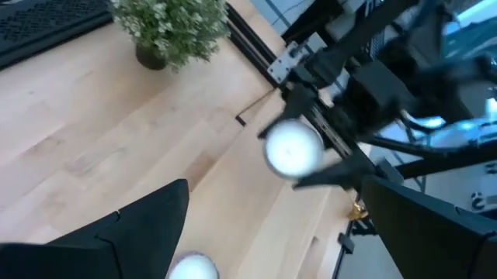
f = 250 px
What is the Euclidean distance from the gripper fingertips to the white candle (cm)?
14.9 cm
